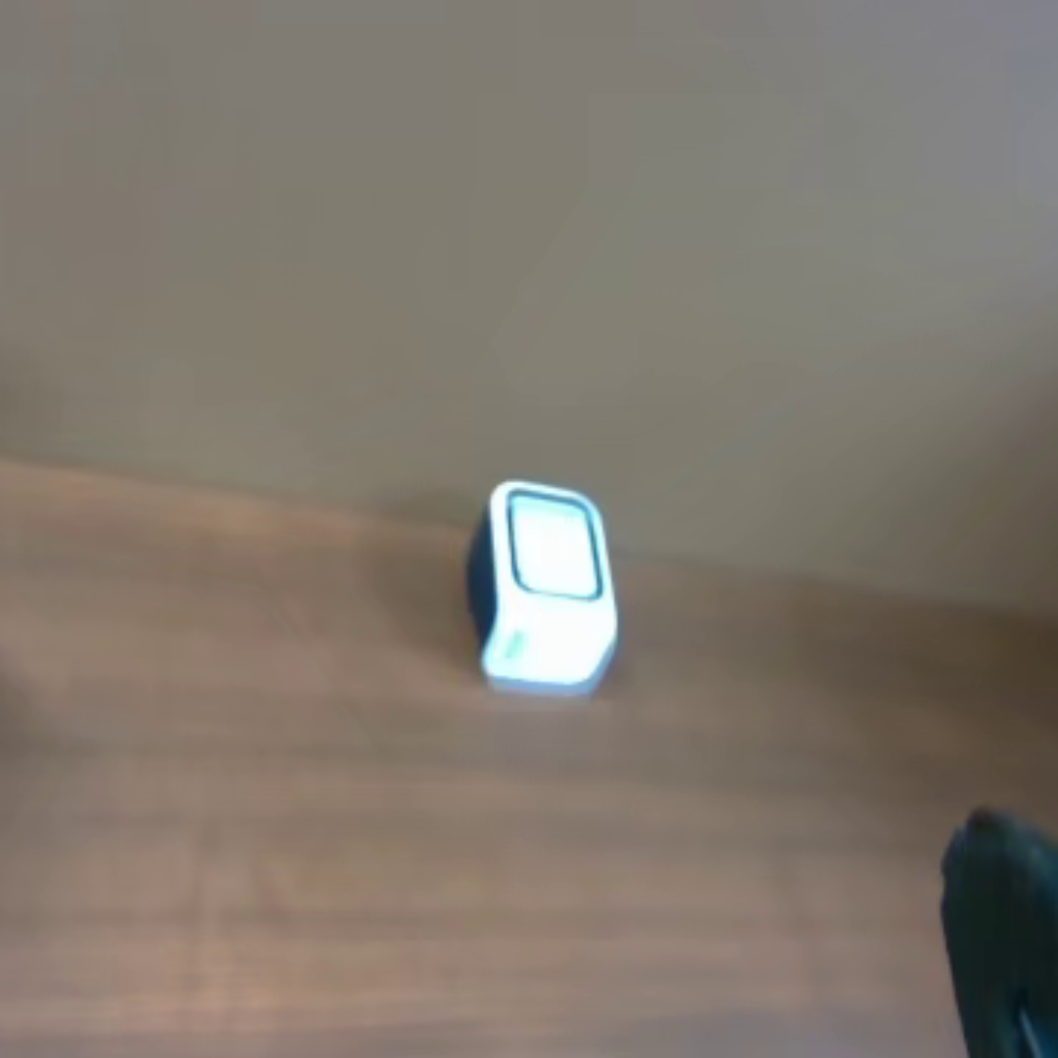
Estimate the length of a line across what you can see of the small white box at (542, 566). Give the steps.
Real span ≈ 14.6 cm
Endpoints: (542, 486), (542, 692)
Apparent span = 692 − 486 = 206 px
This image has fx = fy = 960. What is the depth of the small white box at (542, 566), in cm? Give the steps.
Distance from the camera = focal length × real span ÷ apparent span = 960 × 14.6 ÷ 206 = 68.0 cm
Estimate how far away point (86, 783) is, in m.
0.503
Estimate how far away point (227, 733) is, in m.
0.556
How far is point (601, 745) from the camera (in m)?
0.650
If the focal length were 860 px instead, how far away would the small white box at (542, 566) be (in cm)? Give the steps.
Distance from the camera = focal length × real span ÷ apparent span = 860 × 14.6 ÷ 206 = 61.0 cm
